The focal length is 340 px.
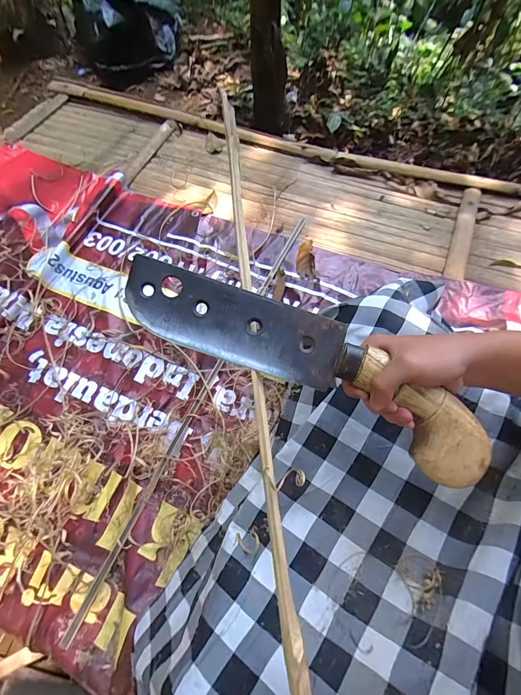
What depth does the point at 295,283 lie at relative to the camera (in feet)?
2.382

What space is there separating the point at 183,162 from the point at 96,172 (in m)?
0.245

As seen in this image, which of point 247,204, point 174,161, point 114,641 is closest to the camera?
point 114,641

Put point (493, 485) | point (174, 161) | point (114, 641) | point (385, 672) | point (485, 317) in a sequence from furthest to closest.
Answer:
point (174, 161), point (485, 317), point (114, 641), point (493, 485), point (385, 672)

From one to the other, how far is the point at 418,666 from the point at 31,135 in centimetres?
148.5

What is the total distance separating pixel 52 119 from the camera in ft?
3.628

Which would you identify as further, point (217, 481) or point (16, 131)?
point (16, 131)

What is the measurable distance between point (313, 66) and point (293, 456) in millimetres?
1886

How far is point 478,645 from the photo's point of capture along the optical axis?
28.2 centimetres

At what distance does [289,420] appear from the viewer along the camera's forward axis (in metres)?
0.483

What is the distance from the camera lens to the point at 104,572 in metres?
0.514

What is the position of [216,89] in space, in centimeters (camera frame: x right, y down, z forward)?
(-26.4, -153.4, 201.7)

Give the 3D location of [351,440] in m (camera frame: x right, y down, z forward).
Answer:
(0.106, 0.109, 0.398)

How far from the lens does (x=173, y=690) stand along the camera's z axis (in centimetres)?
31.3

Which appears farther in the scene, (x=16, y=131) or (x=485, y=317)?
(x=16, y=131)

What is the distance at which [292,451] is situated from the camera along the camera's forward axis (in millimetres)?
406

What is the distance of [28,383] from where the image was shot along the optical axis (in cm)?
66.0

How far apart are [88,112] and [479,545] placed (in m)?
1.485

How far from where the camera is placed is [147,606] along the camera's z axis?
0.485m

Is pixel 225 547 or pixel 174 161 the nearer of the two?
pixel 225 547

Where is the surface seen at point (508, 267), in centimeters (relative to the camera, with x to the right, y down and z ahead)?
(53.3, -17.2, 72.7)

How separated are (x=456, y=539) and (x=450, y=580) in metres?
0.045

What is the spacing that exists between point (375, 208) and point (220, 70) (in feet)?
6.228
